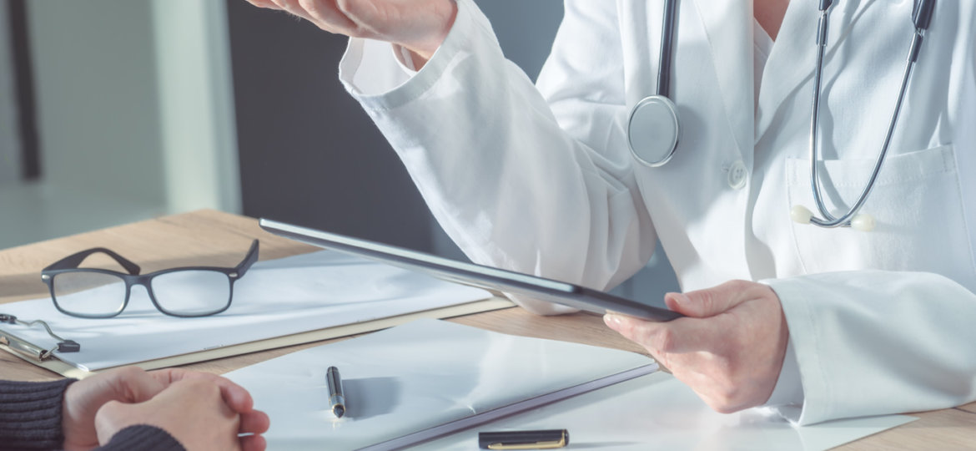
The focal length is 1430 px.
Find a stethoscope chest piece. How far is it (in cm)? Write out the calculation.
Pixel: (653, 131)
Edges: (650, 166), (656, 96)
Apparent size = sqrt((656 - 650)^2 + (166 - 96)^2) = 70 px
True size: about 4.7 cm
Distance = focal length * true size / apparent size = 1430 * 4.7 / 70 = 96.0 cm
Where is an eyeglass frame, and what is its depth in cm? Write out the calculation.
Pixel: (138, 278)
Edges: (41, 278), (242, 276)
Apparent size = sqrt((242 - 41)^2 + (278 - 276)^2) = 201 px
True size: about 14.0 cm
Distance = focal length * true size / apparent size = 1430 * 14.0 / 201 = 99.6 cm
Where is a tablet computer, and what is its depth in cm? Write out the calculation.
Pixel: (472, 275)
Edges: (259, 221), (681, 316)
Apparent size = sqrt((681 - 259)^2 + (316 - 221)^2) = 433 px
True size: about 21.1 cm
Distance = focal length * true size / apparent size = 1430 * 21.1 / 433 = 69.7 cm
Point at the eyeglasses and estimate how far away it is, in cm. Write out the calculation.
Pixel: (158, 287)
Edges: (41, 279), (246, 271)
Apparent size = sqrt((246 - 41)^2 + (279 - 271)^2) = 205 px
True size: about 14.2 cm
Distance = focal length * true size / apparent size = 1430 * 14.2 / 205 = 99.1 cm
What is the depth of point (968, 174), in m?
0.84
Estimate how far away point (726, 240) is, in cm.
93.5
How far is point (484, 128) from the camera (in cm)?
89.6
